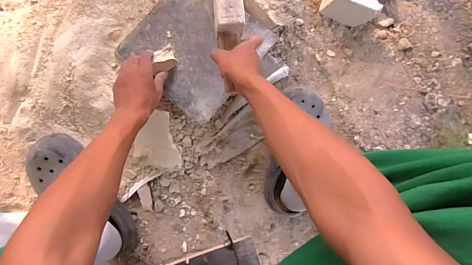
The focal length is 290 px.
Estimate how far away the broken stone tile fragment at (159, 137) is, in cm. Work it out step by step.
Opposite edges: (158, 109), (158, 169)
Actual span ≈ 12.3 cm
Apparent span = 169 − 109 = 60 px
Depth = focal length × actual span / apparent span = 290 × 12.3 / 60 = 59.5 cm
